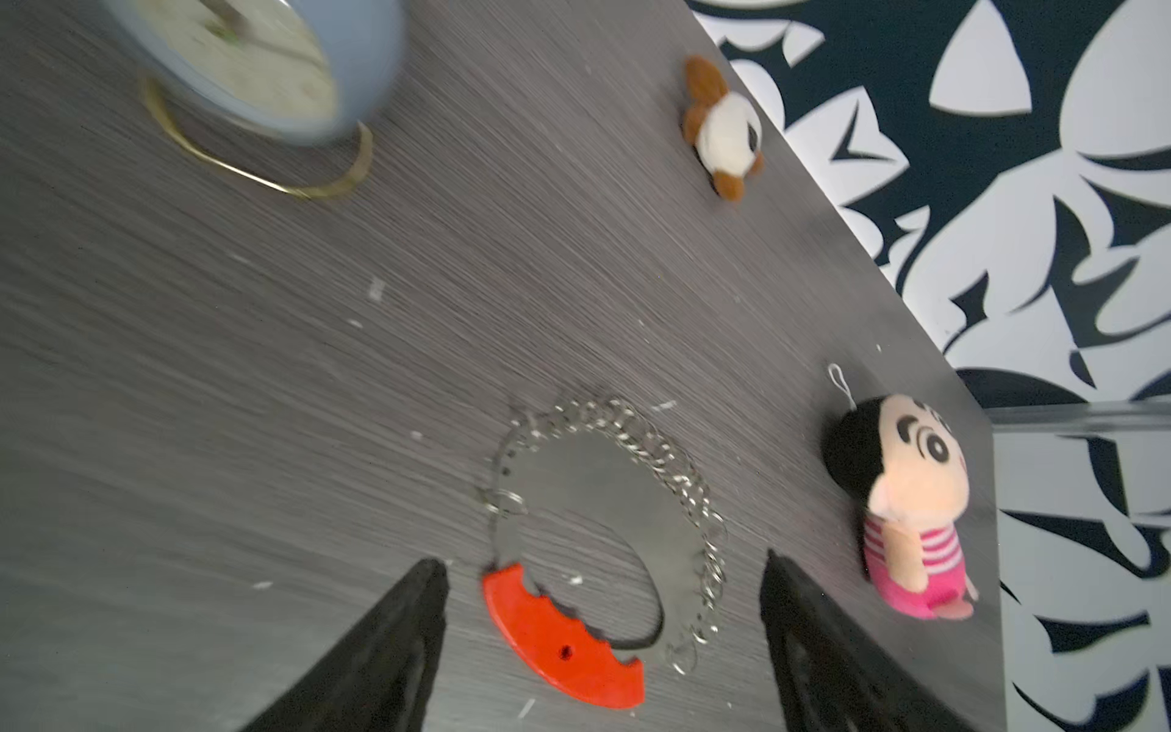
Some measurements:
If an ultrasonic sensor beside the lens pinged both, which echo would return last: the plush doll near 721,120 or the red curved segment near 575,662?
the plush doll

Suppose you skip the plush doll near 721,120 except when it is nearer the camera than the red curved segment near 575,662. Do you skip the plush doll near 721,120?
yes

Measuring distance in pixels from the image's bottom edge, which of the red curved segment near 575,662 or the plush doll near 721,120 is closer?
the red curved segment

